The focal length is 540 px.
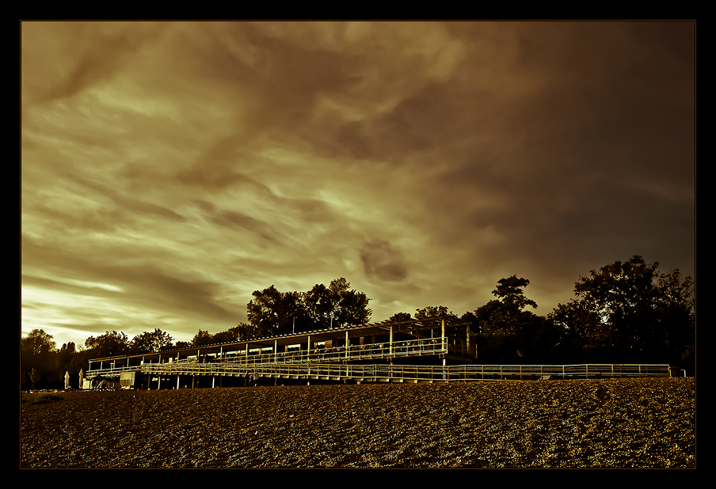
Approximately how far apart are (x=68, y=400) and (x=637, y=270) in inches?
1622

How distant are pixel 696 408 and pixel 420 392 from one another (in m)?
15.6

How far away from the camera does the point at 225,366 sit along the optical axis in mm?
39594

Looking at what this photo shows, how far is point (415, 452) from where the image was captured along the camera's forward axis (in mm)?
15539

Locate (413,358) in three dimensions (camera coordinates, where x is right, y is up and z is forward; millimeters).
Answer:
(3990, -8122, 38312)

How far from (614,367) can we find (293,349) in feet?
97.5

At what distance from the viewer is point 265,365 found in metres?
37.1

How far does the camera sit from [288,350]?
50875 mm

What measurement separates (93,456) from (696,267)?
64.4 ft

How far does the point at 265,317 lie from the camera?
75.0 meters

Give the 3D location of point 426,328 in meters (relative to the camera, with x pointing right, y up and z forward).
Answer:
(4.88, -6.00, 38.16)

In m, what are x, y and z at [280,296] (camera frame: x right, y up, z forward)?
(-10.95, -7.35, 76.00)

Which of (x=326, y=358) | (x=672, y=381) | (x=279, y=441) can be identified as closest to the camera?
(x=279, y=441)

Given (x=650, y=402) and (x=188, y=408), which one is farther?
(x=188, y=408)

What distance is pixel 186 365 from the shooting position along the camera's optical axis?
44188 mm

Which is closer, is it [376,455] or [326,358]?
[376,455]

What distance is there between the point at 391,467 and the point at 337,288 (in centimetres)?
6072

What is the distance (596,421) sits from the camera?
17.1 metres

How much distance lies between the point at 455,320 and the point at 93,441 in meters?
22.6

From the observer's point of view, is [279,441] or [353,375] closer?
[279,441]

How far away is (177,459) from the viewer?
1748 cm

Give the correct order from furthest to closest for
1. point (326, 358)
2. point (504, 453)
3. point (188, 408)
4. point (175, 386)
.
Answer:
point (175, 386) → point (326, 358) → point (188, 408) → point (504, 453)

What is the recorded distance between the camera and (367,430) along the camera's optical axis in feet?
60.3
